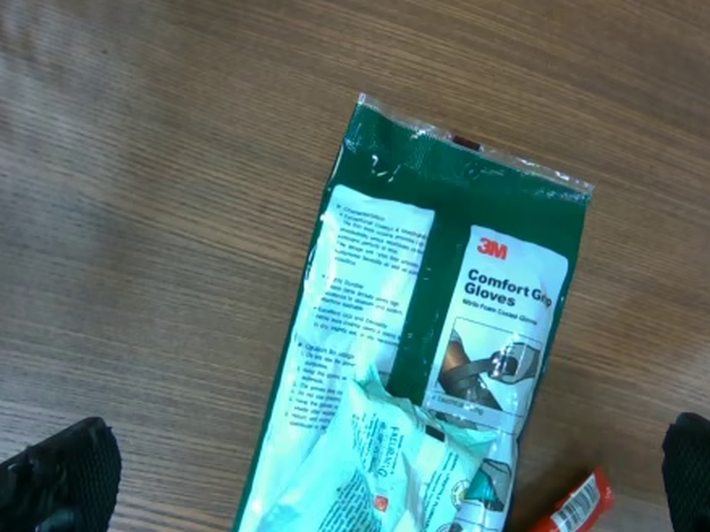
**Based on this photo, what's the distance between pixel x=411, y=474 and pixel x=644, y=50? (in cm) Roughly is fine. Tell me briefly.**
~27 centimetres

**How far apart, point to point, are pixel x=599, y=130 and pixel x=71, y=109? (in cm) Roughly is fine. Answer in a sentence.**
It comes to 27 centimetres.

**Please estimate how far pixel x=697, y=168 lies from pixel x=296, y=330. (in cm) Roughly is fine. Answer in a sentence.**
It comes to 25 centimetres.

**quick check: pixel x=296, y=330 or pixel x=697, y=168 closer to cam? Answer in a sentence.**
Pixel x=296, y=330 is closer to the camera.

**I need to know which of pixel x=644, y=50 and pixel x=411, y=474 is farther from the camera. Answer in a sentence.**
Pixel x=644, y=50 is the more distant one.

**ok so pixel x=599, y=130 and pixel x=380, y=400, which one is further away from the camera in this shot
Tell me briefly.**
Looks like pixel x=599, y=130.

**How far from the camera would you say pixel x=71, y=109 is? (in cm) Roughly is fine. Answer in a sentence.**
Its depth is about 25 centimetres.

